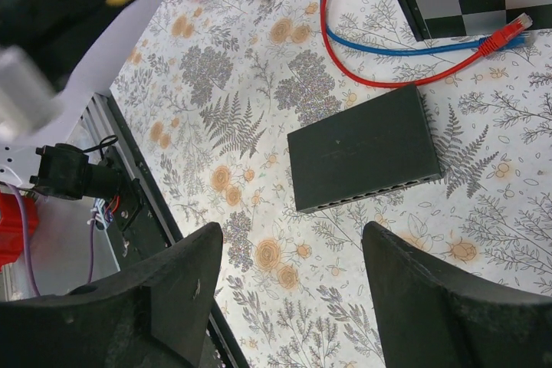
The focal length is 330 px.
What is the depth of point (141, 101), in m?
0.682
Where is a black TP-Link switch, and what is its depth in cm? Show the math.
Pixel: (363, 155)
Edges: (292, 166), (429, 130)
Apparent size = sqrt((429 - 292)^2 + (166 - 130)^2) = 142 px
Actual size ≈ 15.7 cm
Depth = focal length * actual size / apparent size = 330 * 15.7 / 142 = 36.5 cm
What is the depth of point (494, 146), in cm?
30.6
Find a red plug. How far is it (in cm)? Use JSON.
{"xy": [519, 24], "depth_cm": 29.0}
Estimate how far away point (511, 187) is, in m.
0.292
